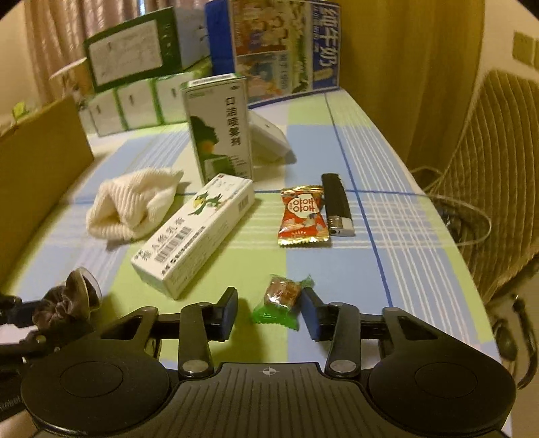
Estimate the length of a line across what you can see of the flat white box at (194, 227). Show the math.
Actual span ≈ 4.8 cm
Edge pixels: (175, 212), (219, 247)
Apparent span = √((219 - 175)² + (247 - 212)²) = 56 px
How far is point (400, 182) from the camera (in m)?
0.266
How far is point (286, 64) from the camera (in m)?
0.413
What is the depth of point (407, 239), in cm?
20.7
